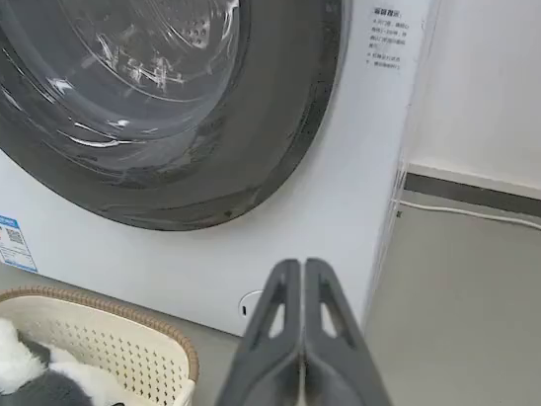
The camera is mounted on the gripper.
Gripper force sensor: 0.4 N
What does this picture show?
It shows a robot gripper in front of a white front-loading washing machine, with a basket of soft, fluffy material on the floor nearby.

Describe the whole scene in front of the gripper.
A white front-loading washing machine with a dark round door stands on a grey floor near a pale wall. A cream basket with a brown rim sits in front of it at the lower left, holding something soft in white and dark grey. A thin pale cable runs along the floor on the right, and the grey gripper fingers point in from the bottom.

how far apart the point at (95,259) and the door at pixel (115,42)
31.8cm

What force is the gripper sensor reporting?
The gripper force sensor reports 0.4 N.

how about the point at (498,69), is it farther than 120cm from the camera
No

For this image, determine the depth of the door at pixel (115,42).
56.5cm

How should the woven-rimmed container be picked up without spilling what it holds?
Grip it firmly by its rim and keep it level while lifting.

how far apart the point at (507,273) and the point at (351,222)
51.5cm

